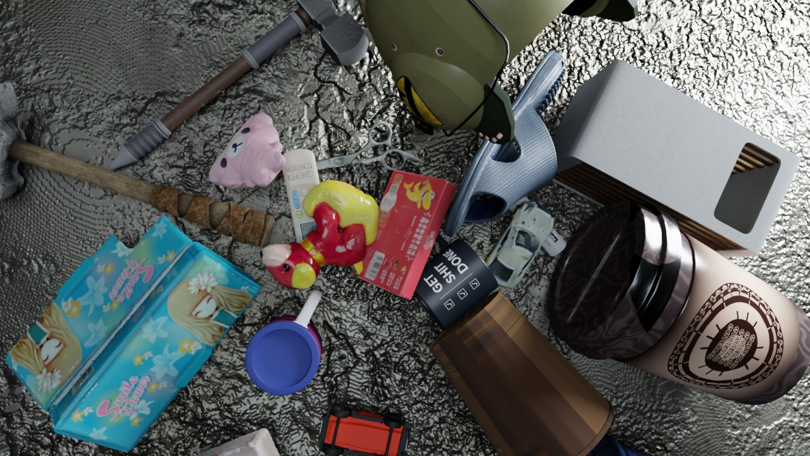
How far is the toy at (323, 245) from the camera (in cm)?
63.4
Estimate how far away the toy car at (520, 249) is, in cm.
66.6
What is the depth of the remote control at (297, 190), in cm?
66.0
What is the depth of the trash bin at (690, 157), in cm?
65.8
